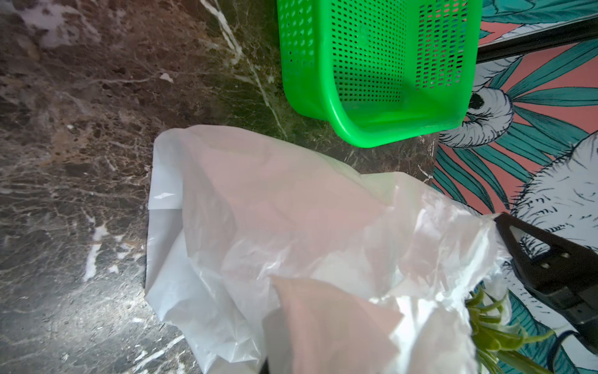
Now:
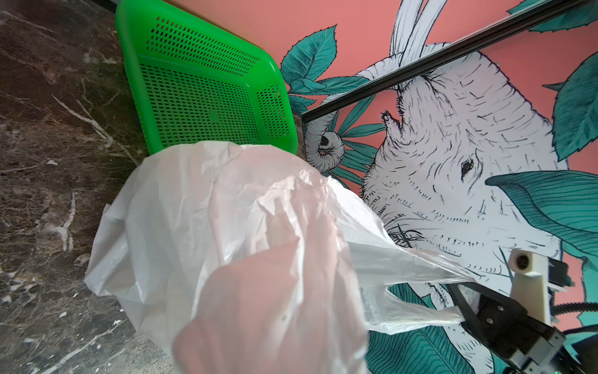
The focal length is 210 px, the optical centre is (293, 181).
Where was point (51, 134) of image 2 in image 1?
[167, 28]
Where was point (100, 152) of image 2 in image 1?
[225, 71]
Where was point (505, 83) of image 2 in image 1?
out of view
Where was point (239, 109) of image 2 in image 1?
[392, 32]
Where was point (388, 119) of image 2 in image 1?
out of view
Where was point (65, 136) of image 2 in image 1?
[184, 35]
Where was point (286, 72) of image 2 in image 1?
out of view
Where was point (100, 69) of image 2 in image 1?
out of view
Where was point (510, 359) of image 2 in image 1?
out of view
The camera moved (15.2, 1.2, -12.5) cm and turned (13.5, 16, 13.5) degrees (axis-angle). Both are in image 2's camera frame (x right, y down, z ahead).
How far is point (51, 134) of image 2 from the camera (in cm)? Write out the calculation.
Match in image 1: (167, 28)
Lens distortion: small, but non-square pixels can throw off triangulation
Estimated depth: about 27.2 cm
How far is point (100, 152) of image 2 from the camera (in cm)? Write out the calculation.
Match in image 1: (225, 71)
Lens distortion: small, but non-square pixels can throw off triangulation
Estimated depth: about 30.9 cm
